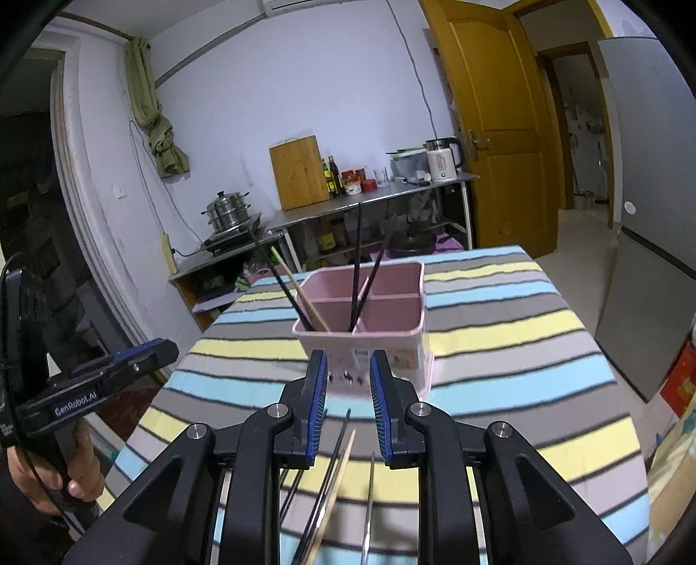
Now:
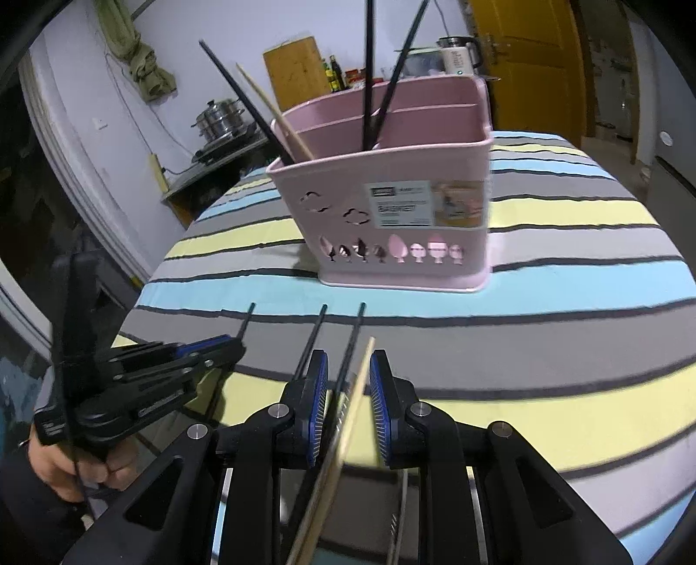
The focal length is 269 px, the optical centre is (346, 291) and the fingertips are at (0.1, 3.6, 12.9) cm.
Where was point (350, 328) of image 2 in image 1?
[341, 424]
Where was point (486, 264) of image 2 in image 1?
[426, 384]
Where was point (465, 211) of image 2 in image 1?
[406, 363]
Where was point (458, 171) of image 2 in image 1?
[402, 344]
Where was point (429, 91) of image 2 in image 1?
[393, 280]
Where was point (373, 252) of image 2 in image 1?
[356, 380]
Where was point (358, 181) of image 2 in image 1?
[347, 347]
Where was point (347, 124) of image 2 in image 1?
[342, 302]
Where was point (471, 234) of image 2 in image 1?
[412, 372]
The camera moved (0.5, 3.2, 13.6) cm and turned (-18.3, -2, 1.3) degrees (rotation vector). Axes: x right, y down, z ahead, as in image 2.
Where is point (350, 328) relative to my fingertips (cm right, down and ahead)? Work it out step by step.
Same point in image 1: (341, 424)
Lens distortion: small
Without the rotation = (341, 424) rotated by (18.3, 2, -1.3) degrees = (352, 329)
Disparity in x = 352 - 350 = 2 px, too small to triangulate
Depth ≈ 19.3 cm
Right of the camera = (x - centre x) · depth / focal length = (350 - 346) · 19.3 / 269 = 0.3 cm
Down from the camera = (y - centre y) · depth / focal length = (328 - 291) · 19.3 / 269 = 2.7 cm
From the fingertips = (right, down, depth) - fingertips = (0.3, 2.7, 19.3) - (0.1, 3.6, 12.9) = (0.2, -0.9, 6.4) cm
If I closed now, would that point be between the fingertips? no
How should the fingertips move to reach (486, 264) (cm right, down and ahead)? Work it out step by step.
Same point in image 1: (426, 384)
Lens distortion: too large to triangulate
Depth ≈ 17.6 cm
Right of the camera ≈ 10.2 cm
Down from the camera ≈ -2.0 cm
From the fingertips = (right, down, depth) - fingertips = (10.2, -2.0, 17.6) - (0.1, 3.6, 12.9) = (10.1, -5.6, 4.7) cm
If I closed now, would that point be between the fingertips? no
